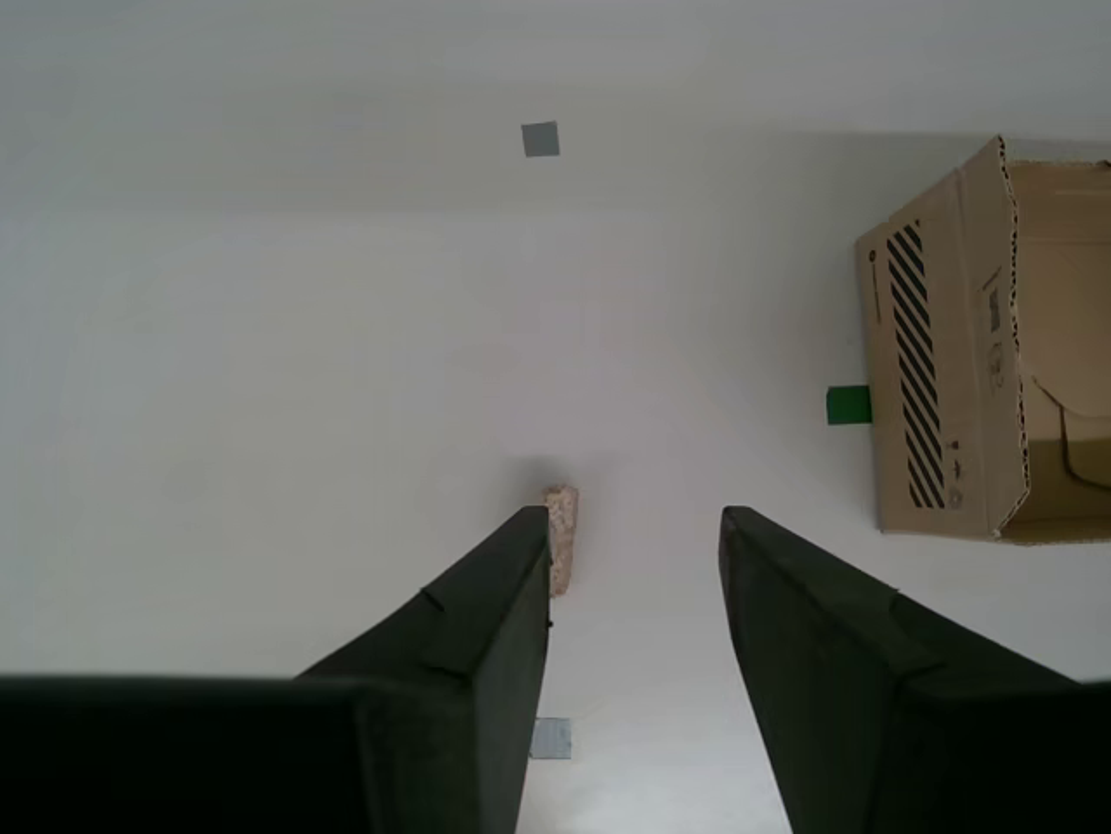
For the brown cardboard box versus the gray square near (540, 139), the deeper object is the gray square.
